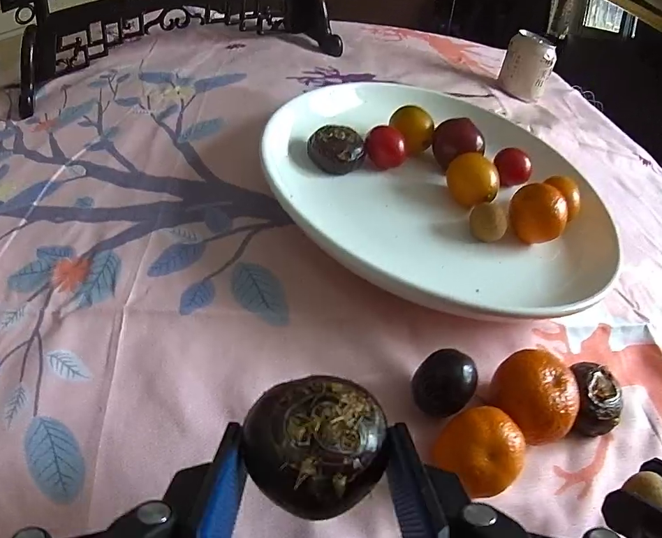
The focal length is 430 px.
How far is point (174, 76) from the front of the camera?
1.281ft

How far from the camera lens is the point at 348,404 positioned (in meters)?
0.108

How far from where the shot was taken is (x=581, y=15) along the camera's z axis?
1.990m

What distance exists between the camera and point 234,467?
0.097 meters

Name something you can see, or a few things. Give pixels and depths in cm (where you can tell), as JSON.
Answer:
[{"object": "plate", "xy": [385, 244], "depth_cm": 24.5}, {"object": "dark brown water chestnut", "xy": [315, 457]}]

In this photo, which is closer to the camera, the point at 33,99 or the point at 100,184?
the point at 100,184

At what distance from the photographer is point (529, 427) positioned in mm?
159

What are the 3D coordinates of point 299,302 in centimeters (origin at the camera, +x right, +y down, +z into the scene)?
(-1.6, 1.7, 21.5)

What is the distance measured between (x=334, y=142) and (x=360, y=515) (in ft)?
0.722

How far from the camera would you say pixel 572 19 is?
6.625 ft

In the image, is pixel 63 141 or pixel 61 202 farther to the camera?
pixel 63 141

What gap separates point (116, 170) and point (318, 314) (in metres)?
0.192

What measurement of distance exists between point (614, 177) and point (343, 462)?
0.445m

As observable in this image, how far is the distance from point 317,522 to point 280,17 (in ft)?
1.892

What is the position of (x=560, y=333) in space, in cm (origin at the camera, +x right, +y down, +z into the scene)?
(13.6, 3.4, 22.6)

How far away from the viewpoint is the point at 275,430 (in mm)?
101

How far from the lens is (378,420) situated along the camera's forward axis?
0.356 ft

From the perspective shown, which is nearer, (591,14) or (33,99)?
(33,99)
